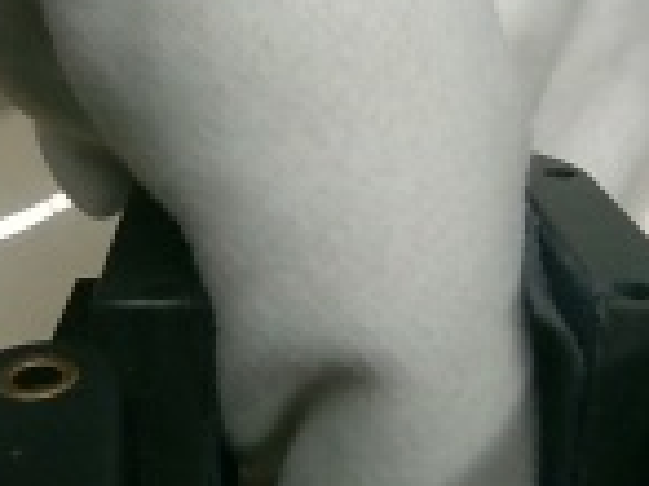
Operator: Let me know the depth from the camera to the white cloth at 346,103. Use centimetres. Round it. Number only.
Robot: 8
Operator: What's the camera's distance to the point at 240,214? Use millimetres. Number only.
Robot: 79
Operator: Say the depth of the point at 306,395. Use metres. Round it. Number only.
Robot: 0.08
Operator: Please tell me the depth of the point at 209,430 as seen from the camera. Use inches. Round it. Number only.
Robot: 3
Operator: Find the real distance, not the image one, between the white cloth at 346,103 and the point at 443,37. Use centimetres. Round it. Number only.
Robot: 1
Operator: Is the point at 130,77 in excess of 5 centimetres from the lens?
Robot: Yes.
